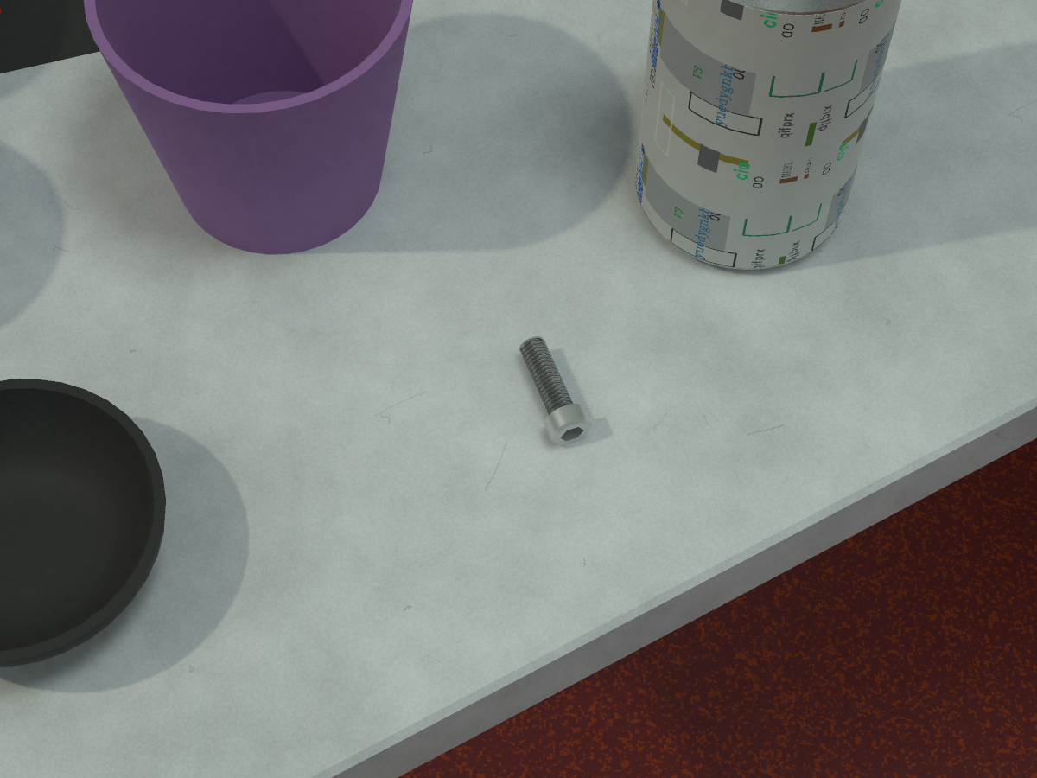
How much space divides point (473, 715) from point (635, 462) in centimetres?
8.6

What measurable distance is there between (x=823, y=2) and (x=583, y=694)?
2.838ft

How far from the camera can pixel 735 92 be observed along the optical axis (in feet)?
1.650

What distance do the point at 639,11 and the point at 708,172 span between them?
11.2cm

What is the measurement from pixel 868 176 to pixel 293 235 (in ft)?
0.591

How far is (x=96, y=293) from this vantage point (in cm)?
56.9

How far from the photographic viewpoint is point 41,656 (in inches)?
19.05

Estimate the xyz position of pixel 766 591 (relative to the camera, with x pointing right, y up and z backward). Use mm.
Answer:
(172, -141, -1322)

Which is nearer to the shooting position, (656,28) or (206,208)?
(656,28)

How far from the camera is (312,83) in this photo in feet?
1.967

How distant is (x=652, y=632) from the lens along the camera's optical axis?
53.6cm

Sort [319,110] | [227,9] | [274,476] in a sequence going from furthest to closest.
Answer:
[227,9] → [274,476] → [319,110]

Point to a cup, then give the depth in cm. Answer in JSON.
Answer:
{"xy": [268, 149], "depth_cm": 51.6}

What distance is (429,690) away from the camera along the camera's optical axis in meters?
0.506

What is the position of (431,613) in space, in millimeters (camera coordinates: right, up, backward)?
(-24, -61, -517)

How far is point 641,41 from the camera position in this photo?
2.037 feet

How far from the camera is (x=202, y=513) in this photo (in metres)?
0.532

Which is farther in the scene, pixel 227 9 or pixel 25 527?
pixel 227 9
